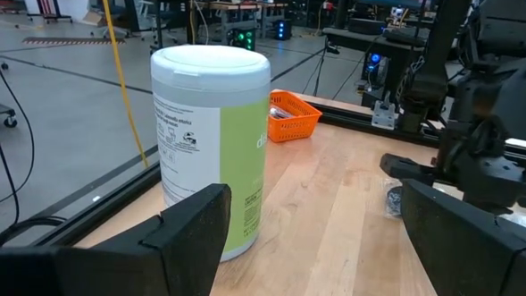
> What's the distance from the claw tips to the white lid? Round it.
16 centimeters
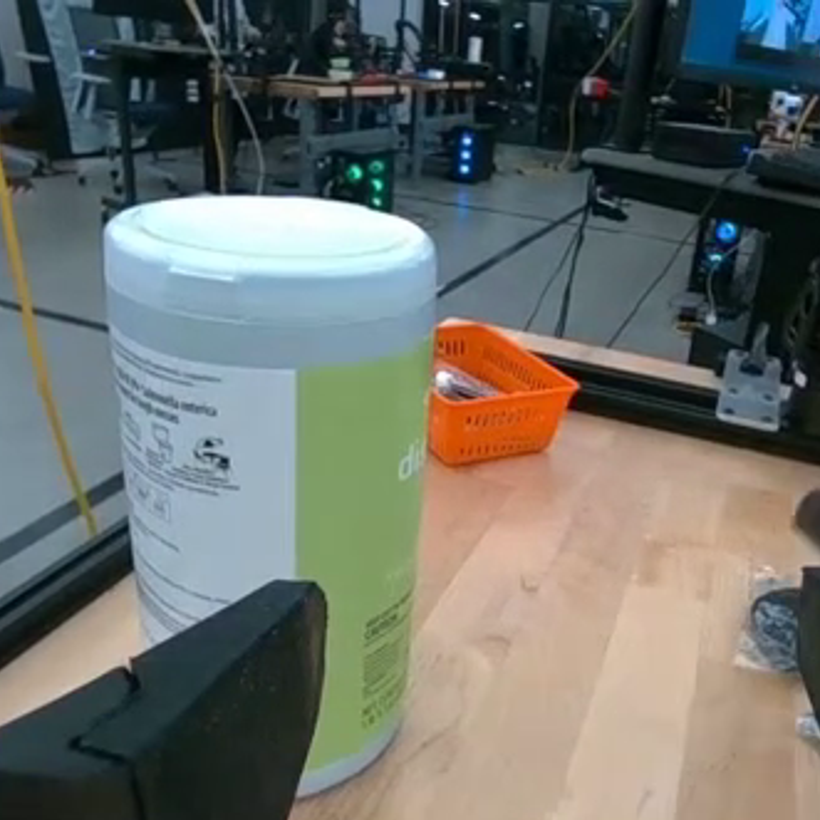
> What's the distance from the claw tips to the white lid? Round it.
16 centimeters
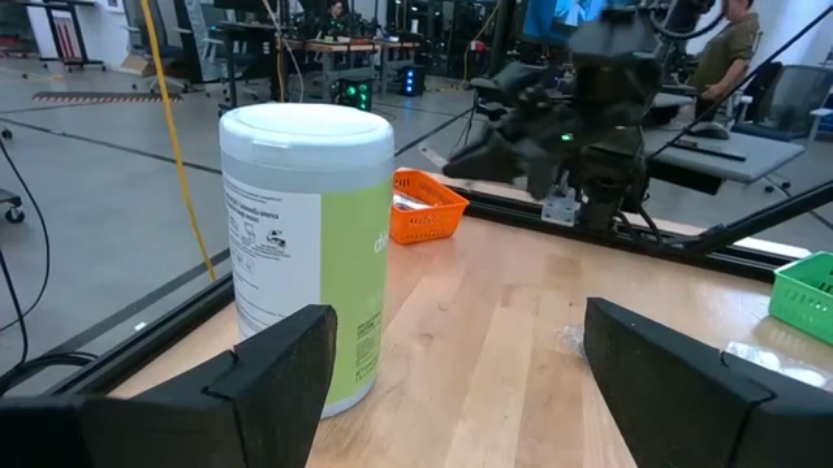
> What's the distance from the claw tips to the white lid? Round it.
16 centimeters
